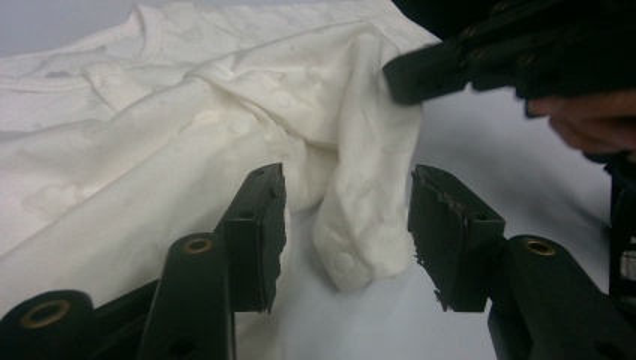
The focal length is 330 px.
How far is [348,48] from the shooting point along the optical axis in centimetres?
19.1

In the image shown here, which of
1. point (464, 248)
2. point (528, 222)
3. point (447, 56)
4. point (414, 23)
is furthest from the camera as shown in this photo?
point (414, 23)

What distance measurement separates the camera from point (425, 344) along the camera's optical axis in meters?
0.147

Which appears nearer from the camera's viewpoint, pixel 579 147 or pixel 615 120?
pixel 615 120

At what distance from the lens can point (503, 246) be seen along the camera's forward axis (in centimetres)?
7.1

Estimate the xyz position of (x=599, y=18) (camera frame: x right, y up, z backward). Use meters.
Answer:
(0.114, 0.065, -0.130)

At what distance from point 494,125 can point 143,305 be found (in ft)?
1.000

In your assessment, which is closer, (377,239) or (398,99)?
(377,239)

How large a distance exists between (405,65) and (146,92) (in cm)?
14.3

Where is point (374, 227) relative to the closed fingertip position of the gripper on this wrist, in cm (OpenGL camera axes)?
(1.4, -1.4, -2.8)

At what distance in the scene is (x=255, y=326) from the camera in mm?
128

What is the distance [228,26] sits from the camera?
24.6 centimetres

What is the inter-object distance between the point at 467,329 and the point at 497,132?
188 millimetres

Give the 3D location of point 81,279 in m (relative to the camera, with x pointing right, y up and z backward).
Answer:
(-0.088, -0.037, -0.121)

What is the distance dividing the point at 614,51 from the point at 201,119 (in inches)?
7.07

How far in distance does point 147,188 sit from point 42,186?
0.043 metres

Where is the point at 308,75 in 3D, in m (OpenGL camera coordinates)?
(-0.005, 0.060, -0.187)

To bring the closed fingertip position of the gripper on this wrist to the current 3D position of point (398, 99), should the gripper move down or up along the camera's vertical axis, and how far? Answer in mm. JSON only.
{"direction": "up", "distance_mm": 50}

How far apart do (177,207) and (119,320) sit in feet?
0.284

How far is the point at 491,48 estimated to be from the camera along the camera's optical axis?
0.153 meters

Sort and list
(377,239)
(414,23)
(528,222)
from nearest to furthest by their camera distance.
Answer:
(377,239) → (528,222) → (414,23)

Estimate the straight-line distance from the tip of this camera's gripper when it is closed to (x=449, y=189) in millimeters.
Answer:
36

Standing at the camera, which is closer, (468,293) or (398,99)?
(468,293)

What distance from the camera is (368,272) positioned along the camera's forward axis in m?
0.145

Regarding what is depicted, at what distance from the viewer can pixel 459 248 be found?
7.4cm

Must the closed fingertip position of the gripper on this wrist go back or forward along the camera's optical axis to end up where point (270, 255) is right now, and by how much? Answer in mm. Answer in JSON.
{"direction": "back", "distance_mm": 30}

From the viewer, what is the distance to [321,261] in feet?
0.509
